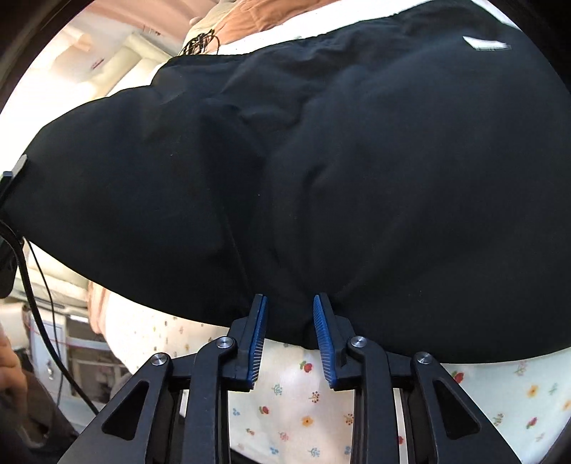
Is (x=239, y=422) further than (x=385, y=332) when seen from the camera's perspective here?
Yes

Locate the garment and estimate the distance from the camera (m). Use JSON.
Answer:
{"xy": [321, 161], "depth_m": 0.130}

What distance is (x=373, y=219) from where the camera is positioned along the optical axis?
4.36 inches

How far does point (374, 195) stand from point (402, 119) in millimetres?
56

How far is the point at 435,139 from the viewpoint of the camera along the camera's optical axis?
94 mm

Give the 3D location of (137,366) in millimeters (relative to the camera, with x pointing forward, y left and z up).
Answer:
(234, 225, -180)

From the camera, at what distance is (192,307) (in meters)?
0.126

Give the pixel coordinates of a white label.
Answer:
(487, 44)

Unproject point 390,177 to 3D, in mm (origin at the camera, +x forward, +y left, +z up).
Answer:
(107, -57, 37)

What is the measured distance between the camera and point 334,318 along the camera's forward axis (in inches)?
3.52

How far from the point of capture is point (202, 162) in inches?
5.14

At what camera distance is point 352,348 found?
71 mm

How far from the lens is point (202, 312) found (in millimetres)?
129

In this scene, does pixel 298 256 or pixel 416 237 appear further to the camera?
pixel 298 256

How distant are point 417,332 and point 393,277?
31 mm

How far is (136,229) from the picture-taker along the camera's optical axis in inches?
4.52

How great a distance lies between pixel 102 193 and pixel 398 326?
0.197 m

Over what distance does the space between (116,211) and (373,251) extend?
159mm

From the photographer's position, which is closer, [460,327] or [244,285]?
[460,327]
